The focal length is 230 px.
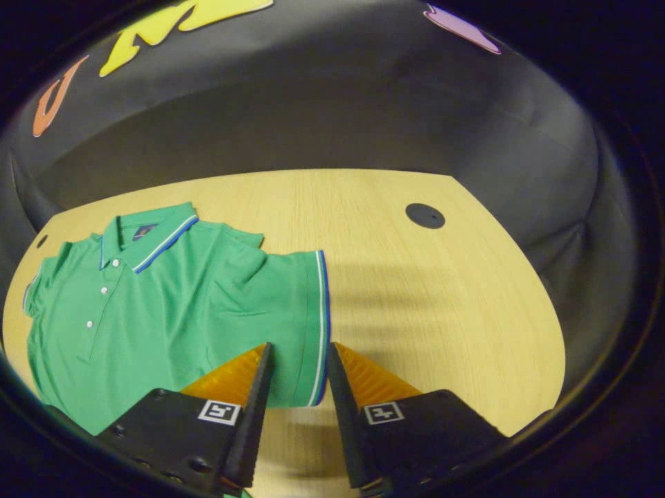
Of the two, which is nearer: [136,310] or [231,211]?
[136,310]

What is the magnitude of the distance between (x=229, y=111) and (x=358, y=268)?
288 mm

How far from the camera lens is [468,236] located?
0.246 m

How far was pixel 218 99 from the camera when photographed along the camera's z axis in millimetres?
203

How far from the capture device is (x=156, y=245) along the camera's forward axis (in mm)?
189

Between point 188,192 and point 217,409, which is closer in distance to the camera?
point 217,409

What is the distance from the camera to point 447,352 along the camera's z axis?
0.474ft

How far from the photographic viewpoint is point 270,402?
0.360 feet

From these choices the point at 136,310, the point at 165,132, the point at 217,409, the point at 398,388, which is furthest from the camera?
the point at 165,132

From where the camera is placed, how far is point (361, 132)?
0.938 feet

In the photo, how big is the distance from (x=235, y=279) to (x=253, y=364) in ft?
0.305

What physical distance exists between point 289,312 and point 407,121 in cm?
32.8

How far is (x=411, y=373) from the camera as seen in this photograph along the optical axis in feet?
0.438

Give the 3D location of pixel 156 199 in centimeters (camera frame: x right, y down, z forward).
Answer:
(-29.4, -10.1, 27.8)

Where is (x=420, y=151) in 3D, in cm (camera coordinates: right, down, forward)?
(15.4, -18.4, 31.9)

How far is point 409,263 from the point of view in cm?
20.9

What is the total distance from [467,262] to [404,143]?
226 mm

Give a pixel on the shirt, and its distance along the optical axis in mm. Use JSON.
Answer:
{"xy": [153, 304], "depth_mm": 139}
